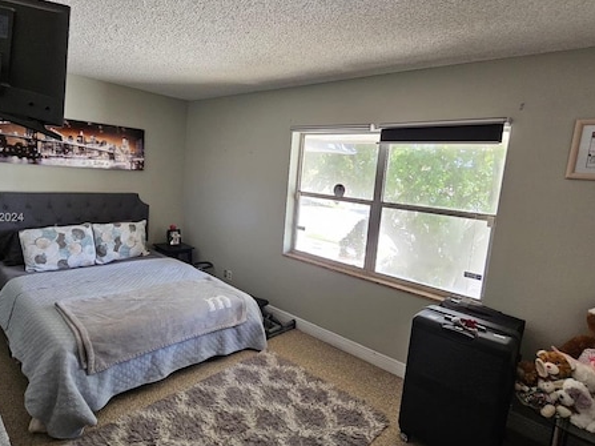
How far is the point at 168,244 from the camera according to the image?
4060 mm

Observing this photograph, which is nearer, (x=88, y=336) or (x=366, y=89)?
(x=88, y=336)

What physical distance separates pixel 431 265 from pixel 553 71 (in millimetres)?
1376

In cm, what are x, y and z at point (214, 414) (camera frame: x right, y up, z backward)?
(-50, -114, -207)

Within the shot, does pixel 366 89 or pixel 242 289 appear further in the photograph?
pixel 242 289

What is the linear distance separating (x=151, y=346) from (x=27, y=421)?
2.33ft

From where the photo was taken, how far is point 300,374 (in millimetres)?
2555

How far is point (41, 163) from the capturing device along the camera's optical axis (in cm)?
319

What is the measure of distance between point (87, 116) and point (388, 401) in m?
3.67

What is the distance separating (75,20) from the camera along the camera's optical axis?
75.1 inches

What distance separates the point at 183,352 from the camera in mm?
2372

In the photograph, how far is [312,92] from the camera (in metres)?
3.03

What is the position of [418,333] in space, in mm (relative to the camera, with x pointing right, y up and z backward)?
(663, -609, -1963)

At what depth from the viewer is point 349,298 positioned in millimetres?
2923

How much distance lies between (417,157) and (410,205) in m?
0.36

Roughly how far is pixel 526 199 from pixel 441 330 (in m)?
0.95

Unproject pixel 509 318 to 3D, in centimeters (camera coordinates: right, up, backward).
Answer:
(124, -56, -212)

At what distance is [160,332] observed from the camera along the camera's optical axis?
2.21 meters

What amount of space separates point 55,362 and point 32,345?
0.33 metres

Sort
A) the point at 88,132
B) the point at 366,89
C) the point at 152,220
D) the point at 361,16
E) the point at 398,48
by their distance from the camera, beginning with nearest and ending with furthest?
the point at 361,16 < the point at 398,48 < the point at 366,89 < the point at 88,132 < the point at 152,220

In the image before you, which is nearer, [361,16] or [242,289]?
[361,16]

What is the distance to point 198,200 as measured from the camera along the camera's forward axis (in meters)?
4.13

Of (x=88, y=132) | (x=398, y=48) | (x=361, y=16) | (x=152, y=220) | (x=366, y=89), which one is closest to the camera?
(x=361, y=16)
